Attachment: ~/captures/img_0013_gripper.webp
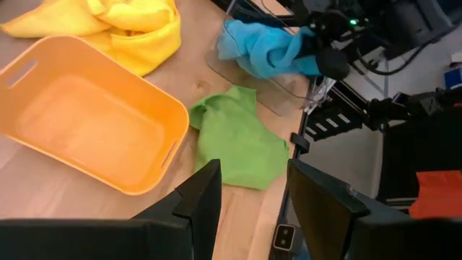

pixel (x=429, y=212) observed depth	63.8 inches
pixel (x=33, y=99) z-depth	12.3 inches
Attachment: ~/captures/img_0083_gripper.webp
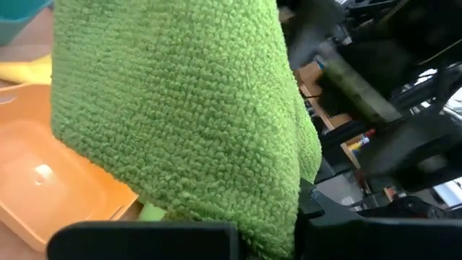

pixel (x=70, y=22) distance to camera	3.1 inches
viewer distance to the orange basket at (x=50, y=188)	12.9 inches
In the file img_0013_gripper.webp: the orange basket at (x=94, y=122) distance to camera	13.7 inches
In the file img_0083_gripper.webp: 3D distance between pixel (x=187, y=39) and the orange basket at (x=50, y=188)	14.7 inches
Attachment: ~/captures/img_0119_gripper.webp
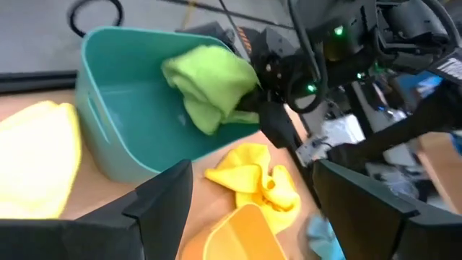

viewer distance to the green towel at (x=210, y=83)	13.6 inches
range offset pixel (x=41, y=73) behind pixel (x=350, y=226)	8.5 inches
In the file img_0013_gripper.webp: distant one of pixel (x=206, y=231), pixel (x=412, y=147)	pixel (x=412, y=147)
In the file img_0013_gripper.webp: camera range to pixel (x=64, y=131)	12.8 inches
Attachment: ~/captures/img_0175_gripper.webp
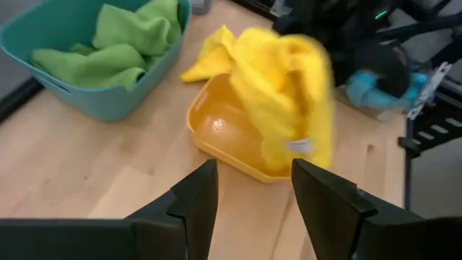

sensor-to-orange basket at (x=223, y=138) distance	17.8 inches
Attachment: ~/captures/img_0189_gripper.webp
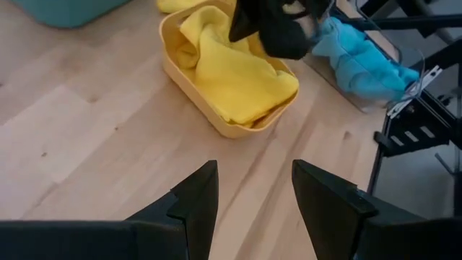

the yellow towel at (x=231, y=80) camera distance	13.5 inches
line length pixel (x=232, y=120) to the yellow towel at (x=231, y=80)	2.3 inches
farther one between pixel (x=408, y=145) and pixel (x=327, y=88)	pixel (x=408, y=145)
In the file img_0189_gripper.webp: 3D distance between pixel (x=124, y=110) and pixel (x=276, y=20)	9.2 inches
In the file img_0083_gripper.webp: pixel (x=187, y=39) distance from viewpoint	2.6 inches
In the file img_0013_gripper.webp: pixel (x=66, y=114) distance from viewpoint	13.1 inches
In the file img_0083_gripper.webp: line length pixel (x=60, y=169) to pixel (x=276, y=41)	15.7 inches
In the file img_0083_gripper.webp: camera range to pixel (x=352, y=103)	7.1 inches
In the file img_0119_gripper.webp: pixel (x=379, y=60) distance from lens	10.0 inches
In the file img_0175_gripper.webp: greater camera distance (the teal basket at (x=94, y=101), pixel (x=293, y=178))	the teal basket at (x=94, y=101)
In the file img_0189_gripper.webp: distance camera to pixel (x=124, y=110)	13.0 inches
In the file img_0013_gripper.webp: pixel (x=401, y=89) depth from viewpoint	120.9 inches
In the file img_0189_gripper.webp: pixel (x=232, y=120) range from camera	13.6 inches
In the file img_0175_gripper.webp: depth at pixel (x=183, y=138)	17.3 inches
